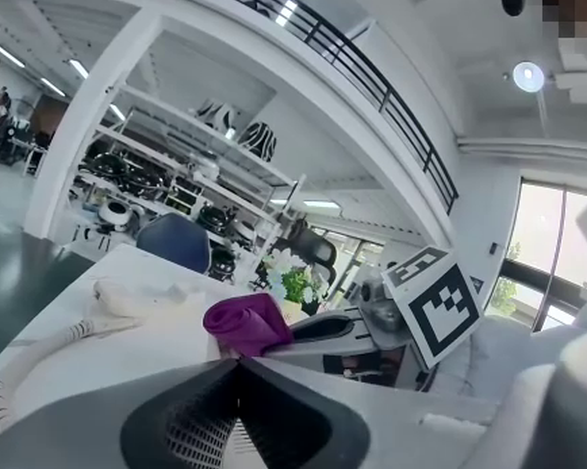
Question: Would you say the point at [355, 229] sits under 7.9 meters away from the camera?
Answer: Yep

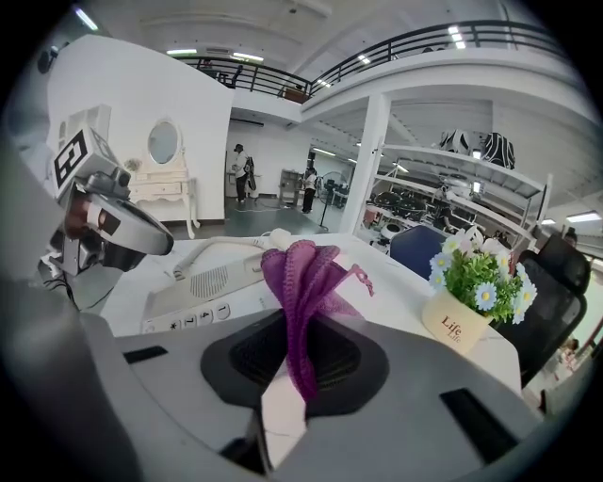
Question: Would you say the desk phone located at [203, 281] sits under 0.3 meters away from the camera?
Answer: Yep

